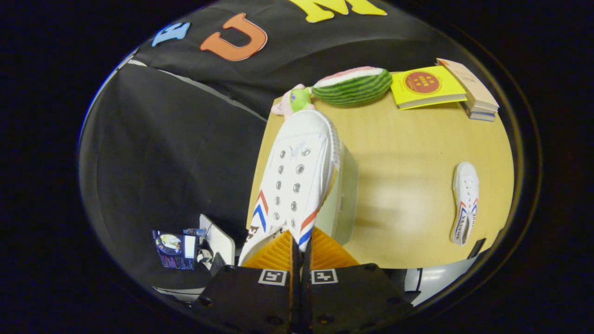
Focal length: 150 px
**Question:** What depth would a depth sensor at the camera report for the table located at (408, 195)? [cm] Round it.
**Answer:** The camera is 31 cm from the table located at (408, 195).

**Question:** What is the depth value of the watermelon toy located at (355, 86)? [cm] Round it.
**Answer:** About 37 cm.

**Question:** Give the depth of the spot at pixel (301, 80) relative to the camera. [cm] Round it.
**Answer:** Looks like 64 cm.

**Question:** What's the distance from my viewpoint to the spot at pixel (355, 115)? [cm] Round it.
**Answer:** Its depth is about 49 cm.

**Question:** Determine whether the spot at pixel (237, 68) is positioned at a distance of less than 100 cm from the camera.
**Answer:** yep

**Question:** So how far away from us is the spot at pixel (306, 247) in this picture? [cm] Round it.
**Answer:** It's roughly 10 cm from the lens.

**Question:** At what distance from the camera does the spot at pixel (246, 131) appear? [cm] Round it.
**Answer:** I'd estimate 99 cm.

